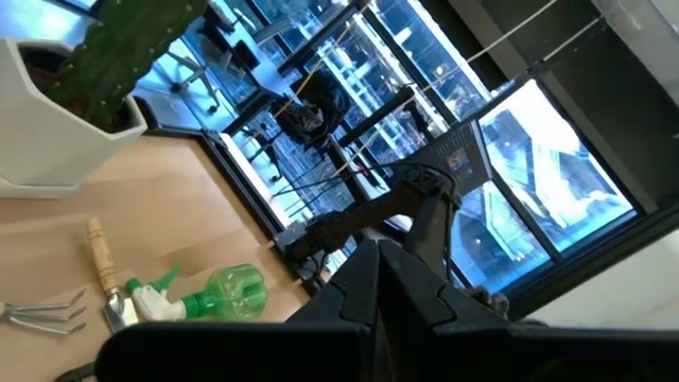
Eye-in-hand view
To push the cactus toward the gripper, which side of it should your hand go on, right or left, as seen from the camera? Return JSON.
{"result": "left"}

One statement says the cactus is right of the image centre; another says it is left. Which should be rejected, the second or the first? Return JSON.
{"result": "the first"}

